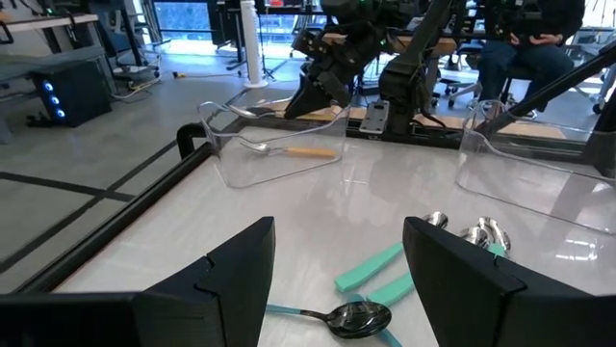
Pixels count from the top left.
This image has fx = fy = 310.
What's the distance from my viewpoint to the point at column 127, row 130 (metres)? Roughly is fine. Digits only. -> 2.7
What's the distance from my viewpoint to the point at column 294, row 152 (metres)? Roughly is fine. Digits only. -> 0.6
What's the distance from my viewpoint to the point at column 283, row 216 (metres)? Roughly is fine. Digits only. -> 0.5
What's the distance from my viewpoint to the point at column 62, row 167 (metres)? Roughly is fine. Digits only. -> 2.2
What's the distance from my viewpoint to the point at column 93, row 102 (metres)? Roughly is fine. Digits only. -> 2.9
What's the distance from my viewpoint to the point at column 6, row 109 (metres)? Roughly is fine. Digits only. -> 2.9
